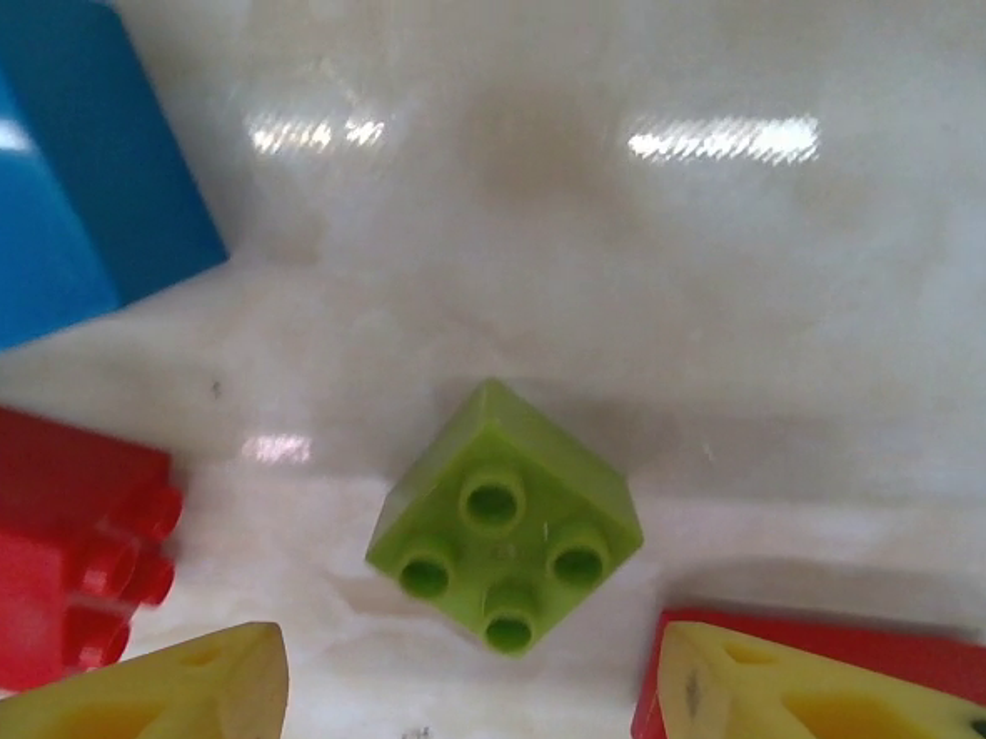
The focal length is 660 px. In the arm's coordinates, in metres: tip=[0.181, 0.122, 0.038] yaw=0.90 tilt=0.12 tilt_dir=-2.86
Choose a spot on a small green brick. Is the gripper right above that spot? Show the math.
Small green brick: pixel (506, 537)
Going straight down, the gripper lands at: (479, 606)
Offset right in the picture ≈ 0.004 m
Offset up in the picture ≈ 0.011 m
Picture right, in the arm's axes = (cos(yaw), sin(yaw)) = (cos(0.90), sin(0.90)) = (0.622, 0.783)
Picture up, in the arm's axes = (-sin(yaw), cos(yaw)) = (-0.783, 0.622)
Move = offset right × picture right + offset up × picture up = 0.004 × (0.622, 0.783) + 0.011 × (-0.783, 0.622) = (-0.006, 0.010) m
Target = tip + move = (0.181, 0.122) + (-0.006, 0.010) = (0.175, 0.132) m
Length of the move = √((-0.006)² + 0.010²) = 0.012 m
Lined up (within 0.02 m)? 0.012 < 0.02, so yes
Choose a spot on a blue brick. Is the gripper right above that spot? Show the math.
Blue brick: pixel (35, 184)
Going straight down, the gripper lands at: (479, 606)
Offset right in the picture ≈ -0.048 m
Offset up in the picture ≈ 0.064 m
Picture right, in the arm's axes = (cos(yaw), sin(yaw)) = (cos(0.90), sin(0.90)) = (0.622, 0.783)
Picture up, in the arm's axes = (-sin(yaw), cos(yaw)) = (-0.783, 0.622)
Move = offset right × picture right + offset up × picture up = -0.048 × (0.622, 0.783) + 0.064 × (-0.783, 0.622) = (-0.080, 0.002) m
Target = tip + move = (0.181, 0.122) + (-0.080, 0.002) = (0.101, 0.124) m
Length of the move = √((-0.080)² + 0.002²) = 0.080 m
Lined up (within 0.02 m)? 0.080 ≥ 0.02, so no
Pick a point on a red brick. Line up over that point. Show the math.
Red brick: pixel (44, 542)
Going straight down, the gripper lands at: (479, 606)
Offset right in the picture ≈ -0.062 m
Offset up in the picture ≈ 0.014 m
Picture right, in the arm's axes = (cos(yaw), sin(yaw)) = (cos(0.90), sin(0.90)) = (0.622, 0.783)
Picture up, in the arm's axes = (-sin(yaw), cos(yaw)) = (-0.783, 0.622)
Move = offset right × picture right + offset up × picture up = -0.062 × (0.622, 0.783) + 0.014 × (-0.783, 0.622) = (-0.050, -0.040) m
Target = tip + move = (0.181, 0.122) + (-0.050, -0.040) = (0.131, 0.082) m
Length of the move = √((-0.050)² + (-0.040)²) = 0.064 m
Lined up to begin with (within 0.02 m)? 0.064 ≥ 0.02, so no
